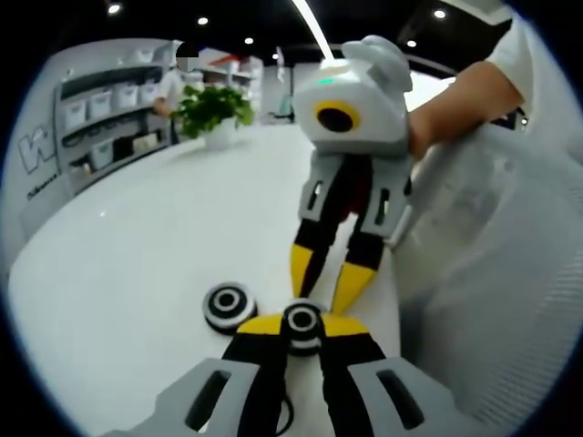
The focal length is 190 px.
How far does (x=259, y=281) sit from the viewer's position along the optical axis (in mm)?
173

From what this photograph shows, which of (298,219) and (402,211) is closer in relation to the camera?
(402,211)

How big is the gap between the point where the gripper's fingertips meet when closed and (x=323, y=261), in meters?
0.055

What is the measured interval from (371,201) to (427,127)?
13.0cm

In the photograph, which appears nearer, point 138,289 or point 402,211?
point 402,211

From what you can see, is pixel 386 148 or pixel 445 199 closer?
pixel 386 148

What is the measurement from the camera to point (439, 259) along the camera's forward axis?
16.8cm

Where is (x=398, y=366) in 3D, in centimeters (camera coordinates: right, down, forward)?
(3.6, 5.1, 4.8)

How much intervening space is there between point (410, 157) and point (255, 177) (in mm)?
339

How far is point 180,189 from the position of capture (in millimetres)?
364

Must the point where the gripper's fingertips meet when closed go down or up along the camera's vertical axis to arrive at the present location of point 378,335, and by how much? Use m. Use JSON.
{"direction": "down", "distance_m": 0.029}

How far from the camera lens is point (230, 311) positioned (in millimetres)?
122

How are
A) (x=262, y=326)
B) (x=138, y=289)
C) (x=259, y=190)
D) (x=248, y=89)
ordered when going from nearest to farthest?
(x=262, y=326) → (x=138, y=289) → (x=259, y=190) → (x=248, y=89)

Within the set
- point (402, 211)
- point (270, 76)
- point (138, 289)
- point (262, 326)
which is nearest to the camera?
point (262, 326)

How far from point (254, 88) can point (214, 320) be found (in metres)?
4.562

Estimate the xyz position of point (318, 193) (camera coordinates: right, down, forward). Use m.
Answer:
(0.017, -0.024, 0.154)

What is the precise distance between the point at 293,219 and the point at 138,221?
0.896ft

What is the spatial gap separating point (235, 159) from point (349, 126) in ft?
1.688

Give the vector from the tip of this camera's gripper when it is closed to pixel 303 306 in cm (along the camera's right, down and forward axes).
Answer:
(0.1, 0.1, 1.5)

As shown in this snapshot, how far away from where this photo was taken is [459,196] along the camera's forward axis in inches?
6.45

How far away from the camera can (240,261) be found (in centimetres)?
19.4

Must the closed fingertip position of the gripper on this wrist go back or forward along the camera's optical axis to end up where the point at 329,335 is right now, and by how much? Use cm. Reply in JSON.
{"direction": "back", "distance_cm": 3.5}

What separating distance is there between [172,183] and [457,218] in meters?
0.555

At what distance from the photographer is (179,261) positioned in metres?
0.187

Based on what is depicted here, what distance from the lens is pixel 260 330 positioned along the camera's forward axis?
8.3cm

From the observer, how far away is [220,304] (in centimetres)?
12.7

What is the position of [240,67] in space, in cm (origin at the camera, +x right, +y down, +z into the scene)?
(-114.0, -312.7, 283.3)
